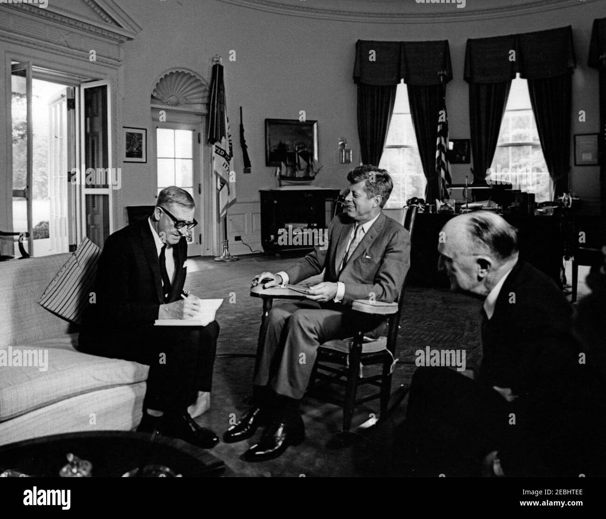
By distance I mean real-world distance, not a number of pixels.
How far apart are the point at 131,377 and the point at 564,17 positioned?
9.58m

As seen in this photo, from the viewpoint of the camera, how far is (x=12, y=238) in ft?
19.6

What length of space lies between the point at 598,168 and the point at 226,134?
5.90 metres

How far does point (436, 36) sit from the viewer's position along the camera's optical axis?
34.6ft

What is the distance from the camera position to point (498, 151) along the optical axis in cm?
1044

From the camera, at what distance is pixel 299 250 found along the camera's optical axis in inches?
401

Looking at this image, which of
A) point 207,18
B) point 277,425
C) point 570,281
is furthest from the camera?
point 207,18

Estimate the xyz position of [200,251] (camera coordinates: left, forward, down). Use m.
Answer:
(1.72, 10.02, -0.13)

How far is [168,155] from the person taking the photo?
9477 millimetres

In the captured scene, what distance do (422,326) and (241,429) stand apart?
2745 millimetres

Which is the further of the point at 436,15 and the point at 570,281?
the point at 436,15

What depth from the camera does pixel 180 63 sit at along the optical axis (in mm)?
9016

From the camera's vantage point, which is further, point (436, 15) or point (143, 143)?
point (436, 15)

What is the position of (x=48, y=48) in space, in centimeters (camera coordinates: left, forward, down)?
(295, 693, -245)

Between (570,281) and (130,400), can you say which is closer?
(130,400)

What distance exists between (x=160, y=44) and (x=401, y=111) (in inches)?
174

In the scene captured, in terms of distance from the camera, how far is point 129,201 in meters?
8.45

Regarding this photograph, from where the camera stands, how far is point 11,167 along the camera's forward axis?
21.2 feet

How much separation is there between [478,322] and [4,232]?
4410 mm

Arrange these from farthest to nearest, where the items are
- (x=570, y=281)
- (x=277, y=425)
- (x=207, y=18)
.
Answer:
1. (x=207, y=18)
2. (x=570, y=281)
3. (x=277, y=425)

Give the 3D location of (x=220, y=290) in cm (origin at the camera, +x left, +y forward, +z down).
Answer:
(95, 691, 35)

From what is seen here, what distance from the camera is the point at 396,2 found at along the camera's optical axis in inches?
413

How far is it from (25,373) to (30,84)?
4.97 meters
